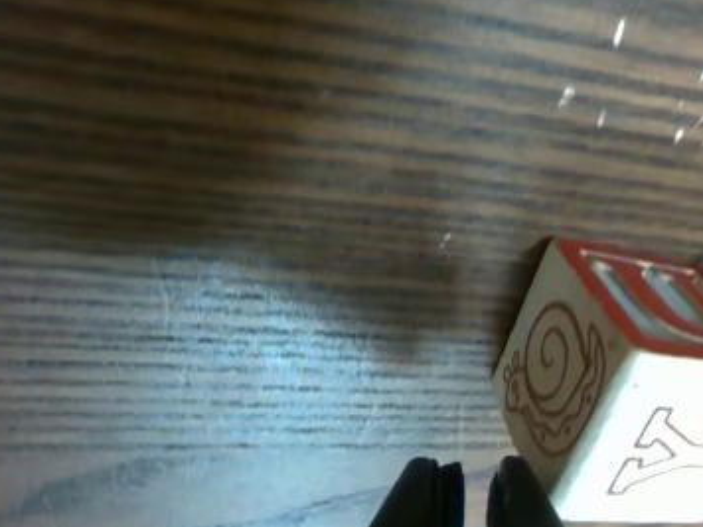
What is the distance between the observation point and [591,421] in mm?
84

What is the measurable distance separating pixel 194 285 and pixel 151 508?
4.9 cm

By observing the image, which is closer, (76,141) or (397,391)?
(76,141)

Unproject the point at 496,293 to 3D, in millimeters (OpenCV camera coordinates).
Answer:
(24, 5, 104)

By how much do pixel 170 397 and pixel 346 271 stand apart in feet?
0.12

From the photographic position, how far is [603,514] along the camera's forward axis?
0.09 m

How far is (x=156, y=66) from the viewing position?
83 mm

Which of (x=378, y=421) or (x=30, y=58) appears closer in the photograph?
(x=30, y=58)

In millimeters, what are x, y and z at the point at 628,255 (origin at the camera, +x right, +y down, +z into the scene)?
(45, -1, 100)

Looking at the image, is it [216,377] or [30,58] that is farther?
[216,377]

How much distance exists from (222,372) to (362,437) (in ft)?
0.09

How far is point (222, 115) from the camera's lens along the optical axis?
0.09m

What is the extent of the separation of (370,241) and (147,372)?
4.1 centimetres

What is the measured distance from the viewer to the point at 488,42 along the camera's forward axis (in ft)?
0.27

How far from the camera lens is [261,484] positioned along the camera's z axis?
4.79 inches

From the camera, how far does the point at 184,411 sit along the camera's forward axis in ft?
0.36

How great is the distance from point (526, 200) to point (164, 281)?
55mm

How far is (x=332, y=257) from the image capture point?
99 millimetres

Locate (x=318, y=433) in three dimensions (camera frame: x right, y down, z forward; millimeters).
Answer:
(-5, 30, 116)

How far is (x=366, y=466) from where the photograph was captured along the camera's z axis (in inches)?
4.81

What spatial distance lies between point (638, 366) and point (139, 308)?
7.1 centimetres
